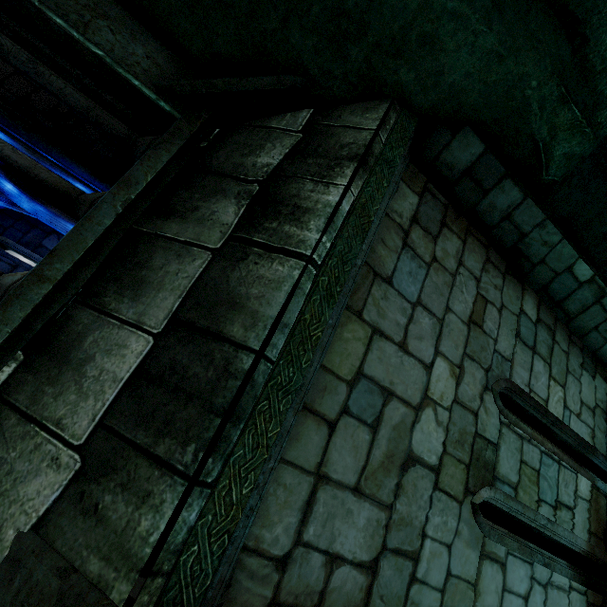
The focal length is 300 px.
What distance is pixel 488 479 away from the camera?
2525 millimetres

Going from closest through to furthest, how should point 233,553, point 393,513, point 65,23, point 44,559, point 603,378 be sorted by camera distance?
point 44,559 < point 233,553 < point 393,513 < point 65,23 < point 603,378

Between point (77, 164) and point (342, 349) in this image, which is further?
point (77, 164)

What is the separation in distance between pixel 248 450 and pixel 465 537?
6.59 ft

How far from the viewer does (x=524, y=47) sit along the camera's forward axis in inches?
86.3

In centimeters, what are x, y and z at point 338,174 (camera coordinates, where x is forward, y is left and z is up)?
(212, -24, 91)

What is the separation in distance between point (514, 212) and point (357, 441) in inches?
107

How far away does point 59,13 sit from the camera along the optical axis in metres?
2.18

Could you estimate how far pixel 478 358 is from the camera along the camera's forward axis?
275cm

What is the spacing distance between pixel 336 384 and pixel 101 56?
2941 millimetres

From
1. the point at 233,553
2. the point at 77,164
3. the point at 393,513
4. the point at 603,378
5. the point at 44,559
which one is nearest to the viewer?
the point at 44,559

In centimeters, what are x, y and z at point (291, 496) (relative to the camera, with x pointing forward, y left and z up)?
(173, 7, -110)

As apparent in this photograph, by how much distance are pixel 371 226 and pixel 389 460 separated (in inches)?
64.4

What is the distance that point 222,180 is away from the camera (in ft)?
7.43

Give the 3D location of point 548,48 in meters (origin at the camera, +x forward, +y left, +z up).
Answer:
(2.24, -1.81, 1.88)

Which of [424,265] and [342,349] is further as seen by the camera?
[424,265]

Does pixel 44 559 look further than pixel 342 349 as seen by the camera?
No

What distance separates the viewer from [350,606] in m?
1.78

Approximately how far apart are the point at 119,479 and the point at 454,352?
2.50m

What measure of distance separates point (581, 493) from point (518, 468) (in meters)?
1.16

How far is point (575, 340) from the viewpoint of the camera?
3695 mm

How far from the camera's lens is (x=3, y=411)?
5.27 ft

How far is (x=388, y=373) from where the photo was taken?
223 cm
